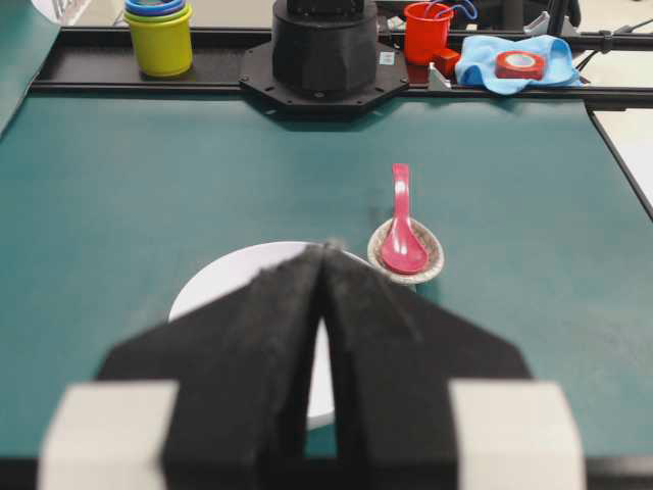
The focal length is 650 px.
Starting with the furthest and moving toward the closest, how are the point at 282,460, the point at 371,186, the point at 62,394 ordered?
the point at 371,186 > the point at 62,394 > the point at 282,460

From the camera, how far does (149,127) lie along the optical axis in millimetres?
761

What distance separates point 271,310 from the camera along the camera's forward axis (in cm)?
8.5

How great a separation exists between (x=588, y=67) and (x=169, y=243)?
71.0 centimetres

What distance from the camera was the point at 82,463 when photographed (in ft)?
0.188

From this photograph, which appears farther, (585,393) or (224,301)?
(585,393)

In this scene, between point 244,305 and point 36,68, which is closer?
point 244,305

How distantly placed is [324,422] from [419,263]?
0.170 meters

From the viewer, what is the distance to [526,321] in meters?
0.512

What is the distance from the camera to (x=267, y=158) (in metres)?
0.707

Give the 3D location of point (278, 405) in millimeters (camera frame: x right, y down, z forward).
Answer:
(-4, 18, 71)

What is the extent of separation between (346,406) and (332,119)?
0.718 m

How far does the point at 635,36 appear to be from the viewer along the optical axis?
100.3 cm

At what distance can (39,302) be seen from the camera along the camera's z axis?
0.513 meters

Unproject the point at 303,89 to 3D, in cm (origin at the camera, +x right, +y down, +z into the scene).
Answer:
(-1.4, -18.4, 78.9)

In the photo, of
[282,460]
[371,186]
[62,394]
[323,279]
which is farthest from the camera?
[371,186]

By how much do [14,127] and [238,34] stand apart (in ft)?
1.164

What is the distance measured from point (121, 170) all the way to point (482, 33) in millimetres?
592

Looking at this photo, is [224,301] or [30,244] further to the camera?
[30,244]

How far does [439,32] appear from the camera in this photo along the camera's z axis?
2.908ft

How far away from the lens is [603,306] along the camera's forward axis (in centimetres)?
52.6

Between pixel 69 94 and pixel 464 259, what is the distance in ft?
1.760

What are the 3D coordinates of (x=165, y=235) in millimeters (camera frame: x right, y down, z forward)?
(-136, -5, 594)
